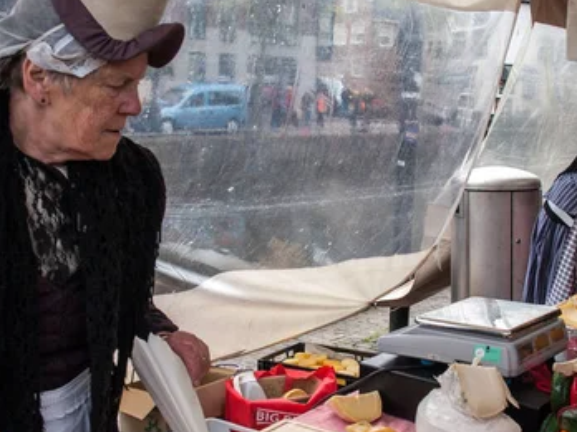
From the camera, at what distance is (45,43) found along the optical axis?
4.84ft

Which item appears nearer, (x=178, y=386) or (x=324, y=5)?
(x=178, y=386)

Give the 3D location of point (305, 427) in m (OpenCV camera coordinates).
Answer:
(0.05, 0.57, 2.13)

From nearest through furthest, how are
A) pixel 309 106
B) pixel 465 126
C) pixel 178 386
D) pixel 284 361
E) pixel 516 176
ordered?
pixel 178 386 → pixel 284 361 → pixel 309 106 → pixel 465 126 → pixel 516 176

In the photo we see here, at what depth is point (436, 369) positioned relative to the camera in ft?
7.36

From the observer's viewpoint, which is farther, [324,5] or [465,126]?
[465,126]

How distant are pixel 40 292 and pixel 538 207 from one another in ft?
17.7

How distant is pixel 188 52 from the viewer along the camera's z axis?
135 inches

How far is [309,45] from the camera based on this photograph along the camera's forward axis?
393 centimetres

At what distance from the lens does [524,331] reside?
7.09 feet

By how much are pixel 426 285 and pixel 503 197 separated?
0.95 metres

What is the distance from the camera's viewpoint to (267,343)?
4.24 m

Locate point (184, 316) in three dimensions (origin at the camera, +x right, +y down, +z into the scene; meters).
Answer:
(-0.48, 0.47, 3.75)

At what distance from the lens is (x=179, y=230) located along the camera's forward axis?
143 inches

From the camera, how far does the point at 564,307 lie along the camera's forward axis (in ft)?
11.1

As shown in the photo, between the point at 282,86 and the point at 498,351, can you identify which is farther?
the point at 282,86

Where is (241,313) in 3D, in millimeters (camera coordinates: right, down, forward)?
(-238, 493, 4051)

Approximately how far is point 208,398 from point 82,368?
1.32 meters

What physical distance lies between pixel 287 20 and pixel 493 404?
242cm

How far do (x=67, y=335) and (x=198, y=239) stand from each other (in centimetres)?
212

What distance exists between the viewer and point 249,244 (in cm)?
402

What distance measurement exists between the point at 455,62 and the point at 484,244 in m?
1.70

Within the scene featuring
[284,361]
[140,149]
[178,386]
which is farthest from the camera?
[284,361]
